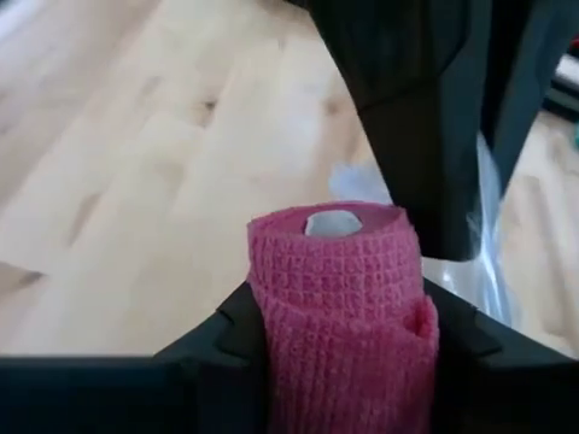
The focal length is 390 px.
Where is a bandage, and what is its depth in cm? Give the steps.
Location: (338, 286)
Edge pixels: (262, 317), (438, 317)
Apparent span = 438 − 262 = 176 px
Real span ≈ 3.2 cm
Depth = focal length × real span / apparent span = 390 × 3.2 / 176 = 7.1 cm
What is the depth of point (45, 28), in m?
0.303
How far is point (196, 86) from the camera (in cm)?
32.3
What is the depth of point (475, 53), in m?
0.061
